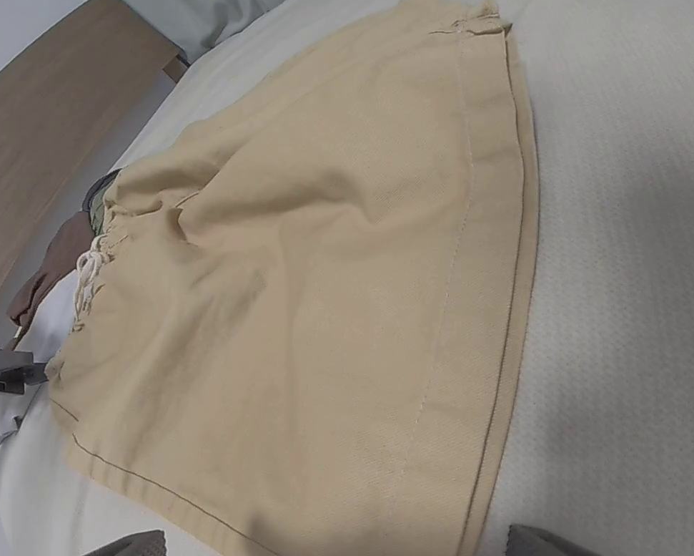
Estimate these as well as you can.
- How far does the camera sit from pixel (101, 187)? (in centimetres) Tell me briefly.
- 57.0 centimeters or so.
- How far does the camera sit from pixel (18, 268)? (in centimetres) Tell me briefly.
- 78.8 centimeters or so.
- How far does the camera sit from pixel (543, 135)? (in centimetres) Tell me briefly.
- 13.2 centimeters or so.
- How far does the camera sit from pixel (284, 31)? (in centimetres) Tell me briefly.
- 61.5 centimeters or so.
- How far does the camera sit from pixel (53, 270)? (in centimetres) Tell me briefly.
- 47.6 centimeters or so.
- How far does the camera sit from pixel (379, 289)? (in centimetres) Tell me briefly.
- 13.2 centimeters or so.
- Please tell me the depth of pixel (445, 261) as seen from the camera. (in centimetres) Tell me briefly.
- 12.3 centimeters, roughly.
